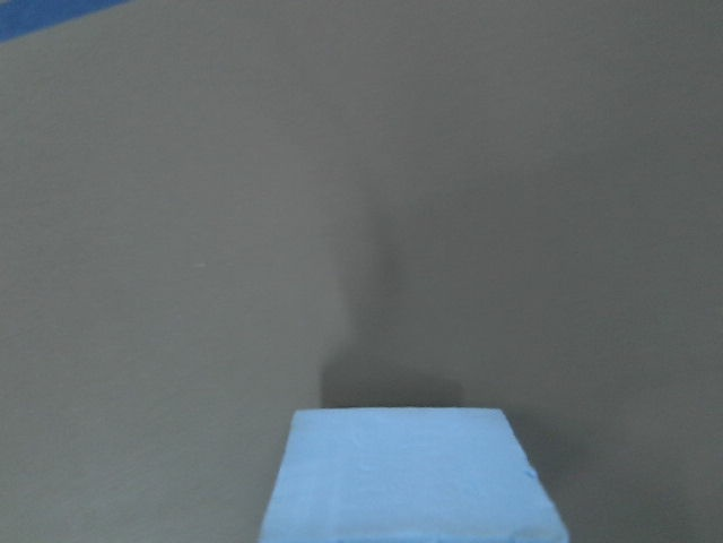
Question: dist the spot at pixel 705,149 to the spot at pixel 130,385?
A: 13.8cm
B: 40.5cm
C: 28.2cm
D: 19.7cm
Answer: D

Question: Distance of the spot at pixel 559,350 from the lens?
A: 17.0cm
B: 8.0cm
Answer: A

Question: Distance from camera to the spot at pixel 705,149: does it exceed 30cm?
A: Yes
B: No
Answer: B

